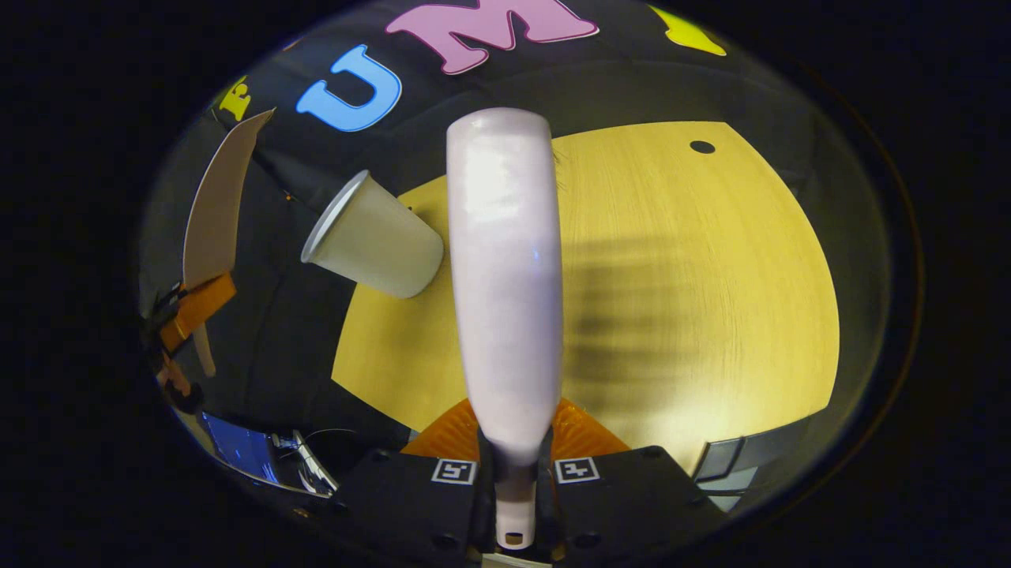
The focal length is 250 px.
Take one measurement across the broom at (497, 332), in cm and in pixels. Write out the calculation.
Real size: about 3.7 cm
Endpoints: (458, 334), (563, 329)
Size in pixels = sqrt((563 - 458)^2 + (334 - 329)^2) = 105 px
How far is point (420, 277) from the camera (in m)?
0.480
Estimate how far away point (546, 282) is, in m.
0.080
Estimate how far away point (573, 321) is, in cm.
30.7
